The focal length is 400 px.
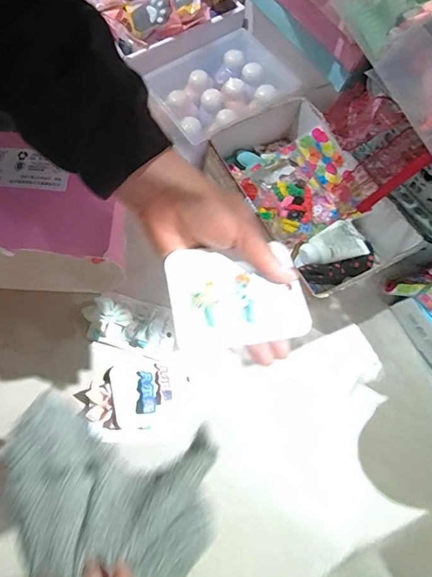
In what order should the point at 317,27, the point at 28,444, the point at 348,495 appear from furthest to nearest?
the point at 348,495, the point at 317,27, the point at 28,444

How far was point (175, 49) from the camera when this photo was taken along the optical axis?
518 mm

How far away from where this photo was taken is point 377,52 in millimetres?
356

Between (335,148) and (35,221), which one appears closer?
(35,221)

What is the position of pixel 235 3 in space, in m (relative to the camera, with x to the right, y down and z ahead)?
(0.031, -0.422, 0.533)

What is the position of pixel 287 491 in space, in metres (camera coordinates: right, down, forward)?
(0.066, 0.198, 0.485)

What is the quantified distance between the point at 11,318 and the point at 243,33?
50.9cm

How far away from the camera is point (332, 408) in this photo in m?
0.511

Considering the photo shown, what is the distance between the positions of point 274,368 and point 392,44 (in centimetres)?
35.5

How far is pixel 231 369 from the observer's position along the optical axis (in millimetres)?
505

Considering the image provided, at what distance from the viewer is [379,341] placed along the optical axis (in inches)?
20.98

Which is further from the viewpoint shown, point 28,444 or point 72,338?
point 72,338

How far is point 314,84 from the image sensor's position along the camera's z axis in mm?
517

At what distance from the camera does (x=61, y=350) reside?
0.485 m

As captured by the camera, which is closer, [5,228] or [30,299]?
[5,228]

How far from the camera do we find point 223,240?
0.283m

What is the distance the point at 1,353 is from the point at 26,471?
26.2 cm

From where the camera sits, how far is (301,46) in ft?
1.524

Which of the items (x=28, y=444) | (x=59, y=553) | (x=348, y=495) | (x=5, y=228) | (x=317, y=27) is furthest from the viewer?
(x=348, y=495)

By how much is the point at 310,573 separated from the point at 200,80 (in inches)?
22.57

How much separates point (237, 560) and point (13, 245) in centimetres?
37.7

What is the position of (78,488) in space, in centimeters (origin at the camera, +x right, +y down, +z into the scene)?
(-8.5, 11.5, 26.1)

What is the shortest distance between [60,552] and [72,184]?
27.7 centimetres
